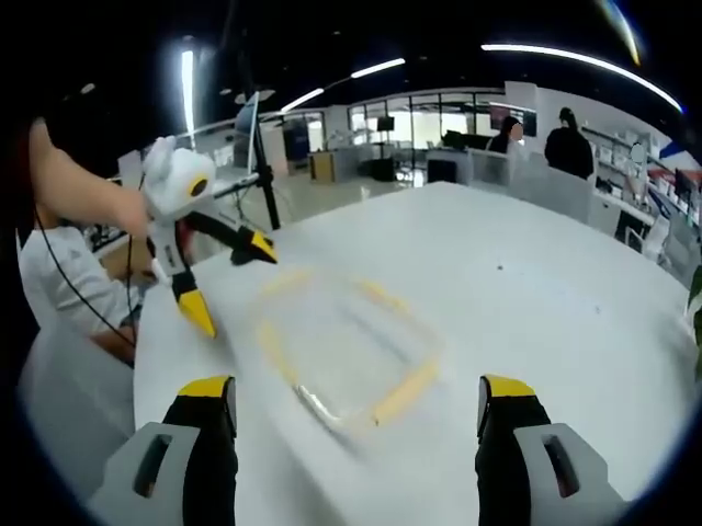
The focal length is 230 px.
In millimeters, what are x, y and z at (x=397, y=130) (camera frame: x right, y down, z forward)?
(965, -3116, 4446)

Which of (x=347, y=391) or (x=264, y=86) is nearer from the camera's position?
(x=347, y=391)

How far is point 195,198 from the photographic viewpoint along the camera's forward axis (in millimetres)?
197

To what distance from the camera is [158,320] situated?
306 millimetres

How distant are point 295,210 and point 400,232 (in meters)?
2.965

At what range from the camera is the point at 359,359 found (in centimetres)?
24.0

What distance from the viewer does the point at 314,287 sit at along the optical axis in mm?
359

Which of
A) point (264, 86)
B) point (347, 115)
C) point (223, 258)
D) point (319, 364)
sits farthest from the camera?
point (347, 115)

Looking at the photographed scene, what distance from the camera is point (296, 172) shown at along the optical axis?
16.883ft

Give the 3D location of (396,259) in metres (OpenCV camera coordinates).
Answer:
(0.075, -0.021, 0.411)

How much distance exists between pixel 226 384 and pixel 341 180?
479.3 centimetres

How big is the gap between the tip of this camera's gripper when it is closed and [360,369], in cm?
11.2

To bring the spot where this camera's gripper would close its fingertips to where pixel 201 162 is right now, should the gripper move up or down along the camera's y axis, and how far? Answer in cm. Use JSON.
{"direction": "up", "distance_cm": 16.3}

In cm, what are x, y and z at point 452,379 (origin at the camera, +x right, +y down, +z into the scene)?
(9.9, 11.0, 20.2)

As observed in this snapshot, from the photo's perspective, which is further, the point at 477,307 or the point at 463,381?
the point at 477,307

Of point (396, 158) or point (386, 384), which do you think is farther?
point (396, 158)

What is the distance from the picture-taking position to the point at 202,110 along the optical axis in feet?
10.562

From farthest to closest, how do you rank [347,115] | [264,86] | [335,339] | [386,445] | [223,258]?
[347,115], [264,86], [223,258], [335,339], [386,445]

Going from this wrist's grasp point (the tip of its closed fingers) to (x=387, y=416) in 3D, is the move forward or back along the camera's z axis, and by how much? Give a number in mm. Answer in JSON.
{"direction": "forward", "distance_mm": 52}

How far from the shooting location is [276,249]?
1.621 ft

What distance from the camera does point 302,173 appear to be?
17.371 feet

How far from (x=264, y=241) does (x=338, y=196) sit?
351.7cm

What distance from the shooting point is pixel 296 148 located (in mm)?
4885

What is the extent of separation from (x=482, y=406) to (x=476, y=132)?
5.226 meters

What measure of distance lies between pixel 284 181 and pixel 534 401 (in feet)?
19.165

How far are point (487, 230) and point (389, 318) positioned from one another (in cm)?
37.9

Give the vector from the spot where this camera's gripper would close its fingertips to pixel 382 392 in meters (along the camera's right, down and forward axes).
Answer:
(0.016, 0.063, 0.074)
